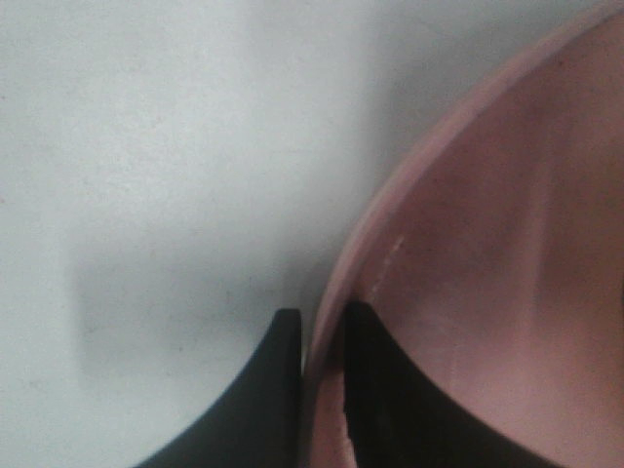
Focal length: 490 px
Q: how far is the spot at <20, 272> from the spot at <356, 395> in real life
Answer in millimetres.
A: 81 millimetres.
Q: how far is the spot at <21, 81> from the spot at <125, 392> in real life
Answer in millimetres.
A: 76 millimetres.
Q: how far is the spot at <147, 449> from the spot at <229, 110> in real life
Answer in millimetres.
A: 89 millimetres.
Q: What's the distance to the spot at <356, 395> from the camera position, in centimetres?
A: 8.0 centimetres.
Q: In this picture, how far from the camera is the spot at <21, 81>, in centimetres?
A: 10.1 centimetres.
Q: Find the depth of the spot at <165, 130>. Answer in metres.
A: 0.109 metres.
